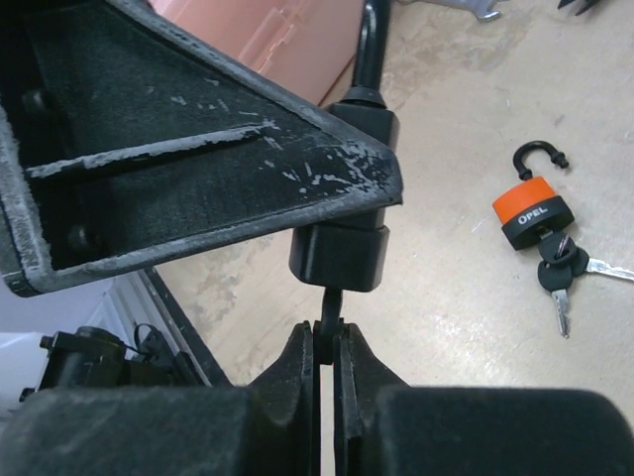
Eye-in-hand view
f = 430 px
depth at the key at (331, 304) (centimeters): 13
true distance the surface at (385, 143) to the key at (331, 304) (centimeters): 5
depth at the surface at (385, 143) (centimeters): 11
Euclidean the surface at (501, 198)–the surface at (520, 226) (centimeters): 3
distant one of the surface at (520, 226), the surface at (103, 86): surface at (520, 226)
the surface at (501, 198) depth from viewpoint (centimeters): 32
